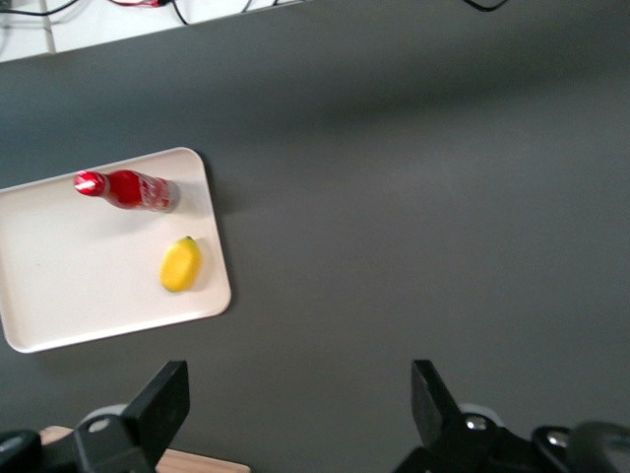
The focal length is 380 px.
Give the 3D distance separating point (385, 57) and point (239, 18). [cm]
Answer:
I'd say 23.8 cm.
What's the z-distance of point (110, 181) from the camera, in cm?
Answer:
Somewhere near 44.1 cm.
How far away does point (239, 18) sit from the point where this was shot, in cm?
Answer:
I'd say 59.5 cm.
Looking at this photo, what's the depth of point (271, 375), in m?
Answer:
Looks like 0.592 m.
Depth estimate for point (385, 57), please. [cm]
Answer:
Point (385, 57) sits about 58.4 cm away.
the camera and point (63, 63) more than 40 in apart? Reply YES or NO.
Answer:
NO
